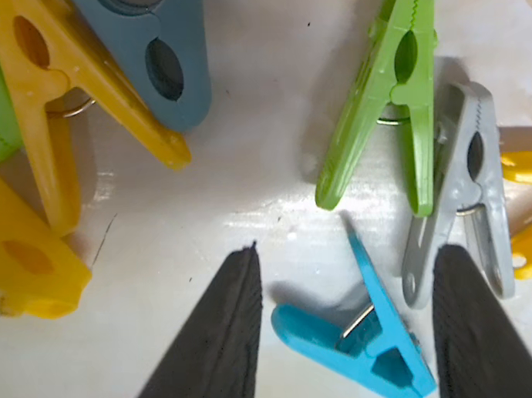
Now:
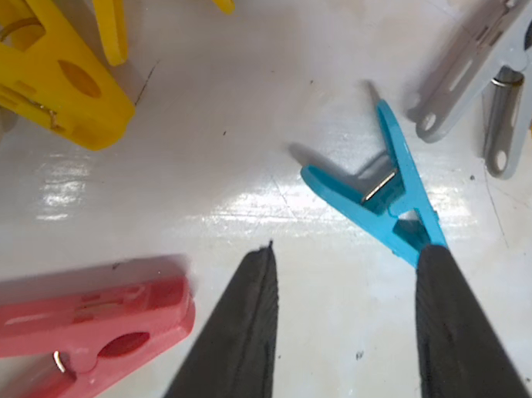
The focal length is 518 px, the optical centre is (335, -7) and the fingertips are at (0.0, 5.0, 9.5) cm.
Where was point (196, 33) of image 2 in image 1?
[154, 183]
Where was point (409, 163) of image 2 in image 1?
[384, 299]
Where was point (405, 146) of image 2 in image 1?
[379, 283]
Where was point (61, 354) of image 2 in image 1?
out of view
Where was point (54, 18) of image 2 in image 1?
out of view
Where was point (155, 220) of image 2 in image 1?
[122, 374]
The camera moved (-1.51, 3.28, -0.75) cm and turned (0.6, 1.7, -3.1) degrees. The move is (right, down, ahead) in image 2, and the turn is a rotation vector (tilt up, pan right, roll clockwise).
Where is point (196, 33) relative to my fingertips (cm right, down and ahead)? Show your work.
Same point in image 1: (154, 183)
Lens distortion: small
With the camera's turn undone = (154, 183) rotated by (-0.6, -1.7, 3.1) degrees = (125, 181)
Shift in y = 181 − 33 = 148 px
Pixels from centre = 181 − (-7) = 188 px
Depth = (focal length × move down − pixels from centre × move ahead) / shift = (518 × 3.28 − 188 × (-0.75)) / 148 = (1699.04 − (-141)) / 148 = 1840.04 / 148 = 12.4 cm
Right of the camera = (x − centre x) × depth / focal length = (196 − 335) × 12.4 / 518 = -3.3 cm
Down from the camera = (y − centre y) × depth / focal length = (33 − (-7)) × 12.4 / 518 = 1.0 cm
From the fingertips = (right, down, depth) − fingertips = (-3.3, 1.0, 12.4) − (0.0, 5.0, 9.5) = (-3.3, -4.0, 2.9) cm
If I closed now, would that point be between the fingertips? no
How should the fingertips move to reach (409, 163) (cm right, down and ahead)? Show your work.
Same point in image 1: (384, 299)
Lens distortion: small
With the camera's turn undone = (384, 299) rotated by (-0.6, -1.7, 3.1) degrees = (352, 308)
Shift in y = 308 − 163 = 145 px
Pixels from centre = 308 − (-7) = 315 px
Depth = (focal length × move down − pixels from centre × move ahead) / shift = (518 × 3.28 − 315 × (-0.75)) / 145 = (1699.04 − (-236.25)) / 145 = 1935.29 / 145 = 13.3 cm
Right of the camera ≈ 1.9 cm
Down from the camera ≈ 4.1 cm
From the fingertips = (right, down, depth) − fingertips = (1.9, 4.1, 13.3) − (0.0, 5.0, 9.5) = (1.9, -0.9, 3.8) cm
If I closed now, would that point be between the fingertips? no
